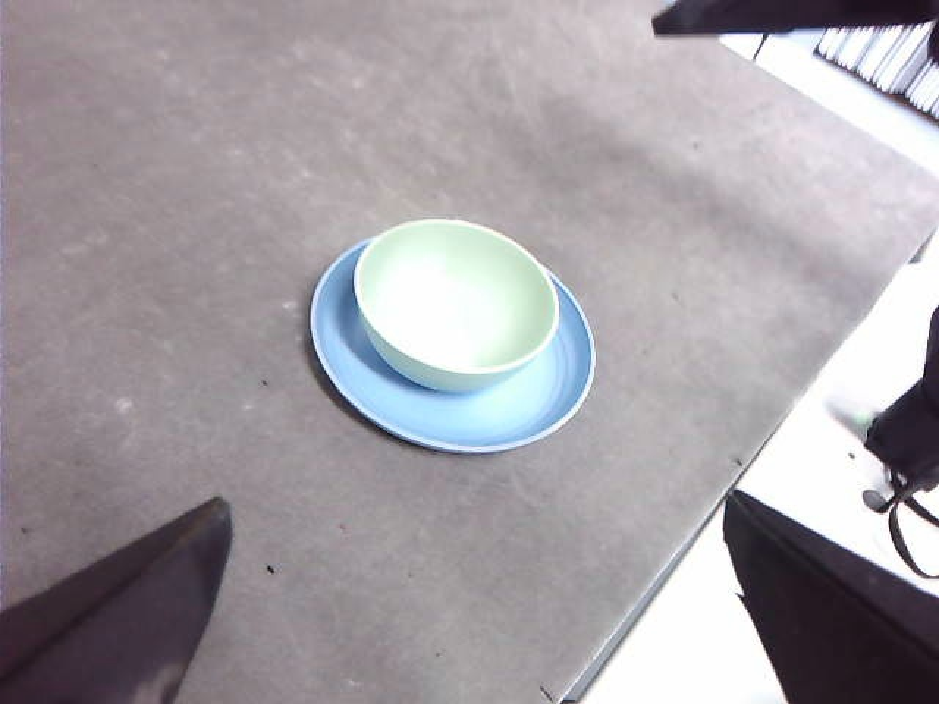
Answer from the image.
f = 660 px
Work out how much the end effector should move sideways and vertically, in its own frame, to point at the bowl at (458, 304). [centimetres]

left 2 centimetres, down 7 centimetres

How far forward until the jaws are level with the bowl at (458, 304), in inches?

approximately 15 inches

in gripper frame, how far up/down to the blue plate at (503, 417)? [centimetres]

down 13 centimetres

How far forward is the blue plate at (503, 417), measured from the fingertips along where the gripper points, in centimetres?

approximately 30 centimetres

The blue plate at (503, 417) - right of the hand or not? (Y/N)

Y

